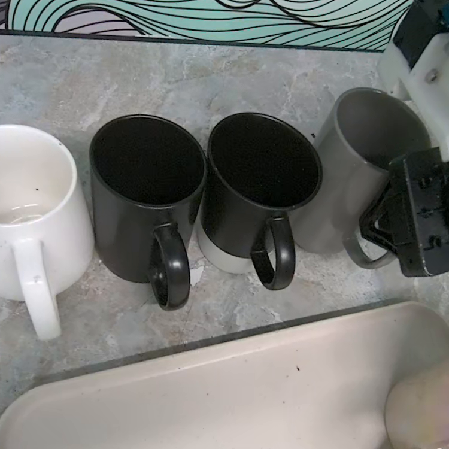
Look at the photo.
For a 10 cm opening, is the black mug at <148, 163> narrow enough? Answer: yep
Let me know the depth of the black mug at <148, 163>. Answer: 32.1 cm
